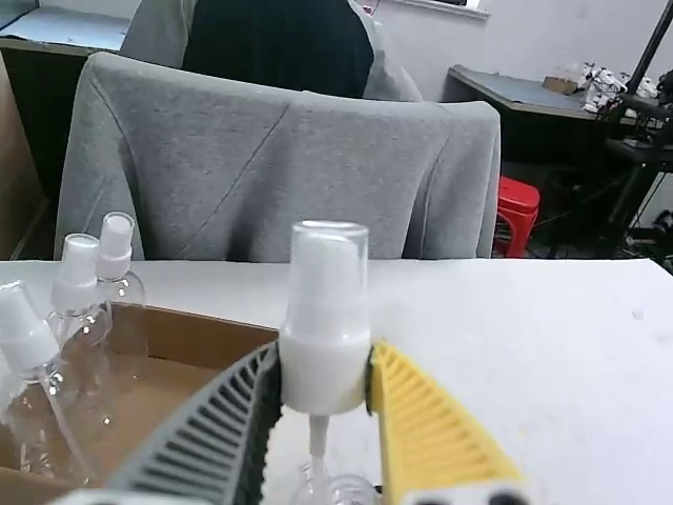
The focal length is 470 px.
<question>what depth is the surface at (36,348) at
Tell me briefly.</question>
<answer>Looking through the camera, the surface at (36,348) is about 23.3 centimeters away.</answer>
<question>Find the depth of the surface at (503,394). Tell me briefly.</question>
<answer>Looking through the camera, the surface at (503,394) is about 42.7 centimeters away.</answer>
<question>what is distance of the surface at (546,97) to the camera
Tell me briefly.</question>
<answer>From the viewpoint of this photo, the surface at (546,97) is 200.7 centimeters away.</answer>
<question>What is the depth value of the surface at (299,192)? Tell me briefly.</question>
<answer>The distance from the camera to the surface at (299,192) is 51.6 centimeters.</answer>
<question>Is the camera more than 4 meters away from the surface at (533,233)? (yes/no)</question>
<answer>No</answer>
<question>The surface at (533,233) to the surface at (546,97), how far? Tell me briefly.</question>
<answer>Between the surface at (533,233) and the surface at (546,97), the distance is 61.6 centimeters.</answer>
